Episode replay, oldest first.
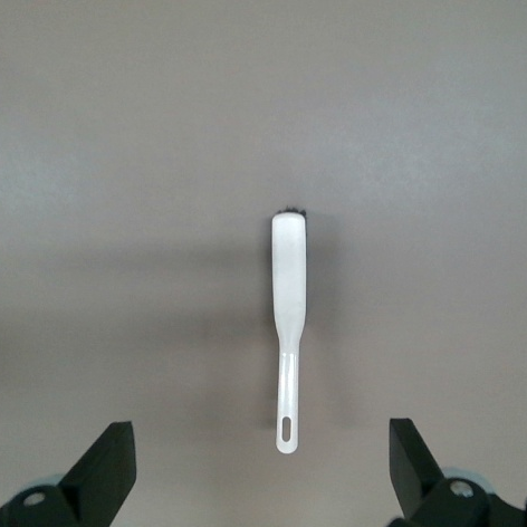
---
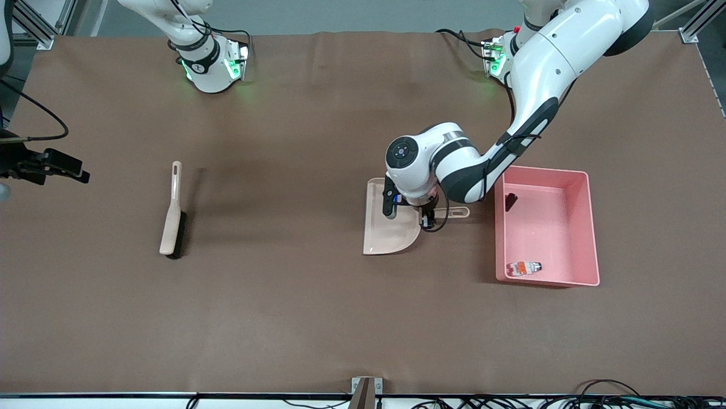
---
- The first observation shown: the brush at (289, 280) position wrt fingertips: 0.013 metres right, then 0.004 metres up, then 0.364 metres forward.
